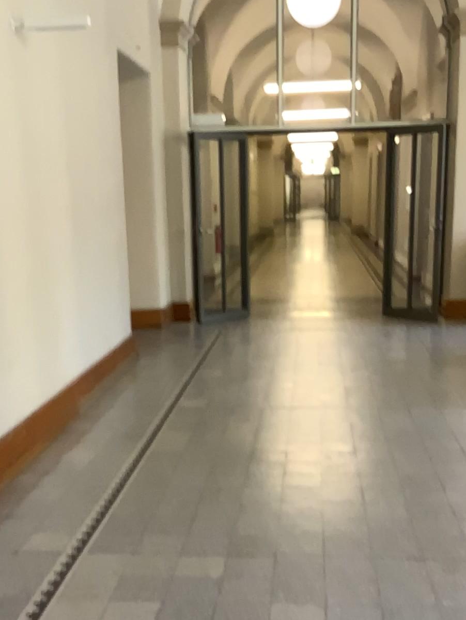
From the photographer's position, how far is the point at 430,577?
10.3 feet

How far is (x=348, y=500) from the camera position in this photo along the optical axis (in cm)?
399

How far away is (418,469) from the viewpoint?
4.39m

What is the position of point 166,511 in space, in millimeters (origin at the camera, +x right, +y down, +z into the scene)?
(-318, 966, 3913)

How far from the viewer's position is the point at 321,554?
338 cm

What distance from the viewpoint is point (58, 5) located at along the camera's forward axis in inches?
200

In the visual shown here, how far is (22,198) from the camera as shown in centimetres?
483

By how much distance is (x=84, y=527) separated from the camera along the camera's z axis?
3743 mm

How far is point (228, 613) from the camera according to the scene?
292cm

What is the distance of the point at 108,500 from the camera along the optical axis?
408cm
